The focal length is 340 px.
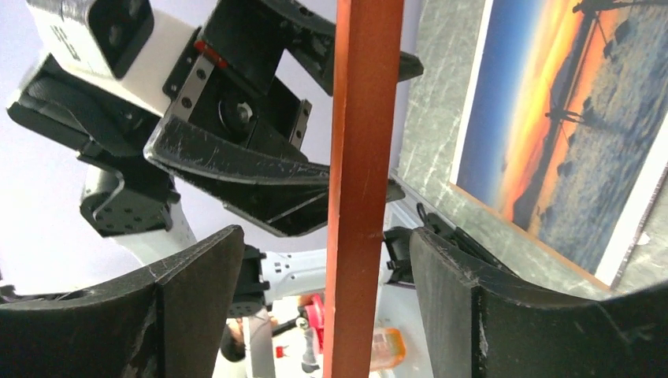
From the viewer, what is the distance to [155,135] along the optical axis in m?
0.150

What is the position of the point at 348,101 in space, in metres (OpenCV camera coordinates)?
(0.003, -0.032, 0.128)

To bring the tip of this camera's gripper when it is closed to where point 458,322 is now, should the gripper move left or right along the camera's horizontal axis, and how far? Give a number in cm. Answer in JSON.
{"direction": "right", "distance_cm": 3.5}

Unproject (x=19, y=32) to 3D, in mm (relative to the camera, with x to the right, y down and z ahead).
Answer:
(-487, -235, 515)

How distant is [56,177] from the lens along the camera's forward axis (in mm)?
620

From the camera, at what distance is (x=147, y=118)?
0.231m

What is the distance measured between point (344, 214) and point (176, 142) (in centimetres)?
8.4

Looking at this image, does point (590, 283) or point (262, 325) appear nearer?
point (590, 283)

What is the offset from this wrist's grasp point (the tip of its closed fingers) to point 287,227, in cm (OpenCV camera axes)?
(-2.6, 0.5, 5.8)

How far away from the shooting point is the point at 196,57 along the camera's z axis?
0.189 m

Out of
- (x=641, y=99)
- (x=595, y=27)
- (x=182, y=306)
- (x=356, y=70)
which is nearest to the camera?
(x=182, y=306)

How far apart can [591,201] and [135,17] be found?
1.439ft

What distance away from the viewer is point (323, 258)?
0.519 metres

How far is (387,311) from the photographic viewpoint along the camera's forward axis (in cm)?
91.3

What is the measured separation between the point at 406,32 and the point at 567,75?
0.398m

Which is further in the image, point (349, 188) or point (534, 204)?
point (534, 204)

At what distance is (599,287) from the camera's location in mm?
368

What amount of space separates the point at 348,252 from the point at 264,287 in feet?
1.238

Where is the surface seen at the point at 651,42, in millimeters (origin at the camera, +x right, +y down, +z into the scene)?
(287, -134, 313)

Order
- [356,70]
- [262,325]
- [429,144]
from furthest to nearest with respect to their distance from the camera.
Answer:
[262,325] > [429,144] > [356,70]

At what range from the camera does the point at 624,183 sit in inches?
13.33

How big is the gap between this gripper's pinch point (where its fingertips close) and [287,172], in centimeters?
3.9

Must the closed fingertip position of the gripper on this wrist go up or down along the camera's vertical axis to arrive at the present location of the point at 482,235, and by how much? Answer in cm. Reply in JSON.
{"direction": "down", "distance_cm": 5.8}

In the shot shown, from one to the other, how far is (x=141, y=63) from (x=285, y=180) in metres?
0.092

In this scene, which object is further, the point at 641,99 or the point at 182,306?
the point at 641,99

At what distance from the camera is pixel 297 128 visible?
0.246m
